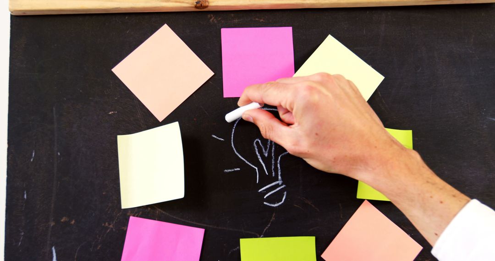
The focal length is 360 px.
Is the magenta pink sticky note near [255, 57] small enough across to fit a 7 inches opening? Yes.
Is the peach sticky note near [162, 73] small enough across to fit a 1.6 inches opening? No.
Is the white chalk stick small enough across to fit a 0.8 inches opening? Yes.
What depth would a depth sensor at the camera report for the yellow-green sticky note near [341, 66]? 15.3 inches.
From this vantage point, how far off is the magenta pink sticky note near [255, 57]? 15.2 inches.
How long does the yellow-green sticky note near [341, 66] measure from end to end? 3.2 inches.
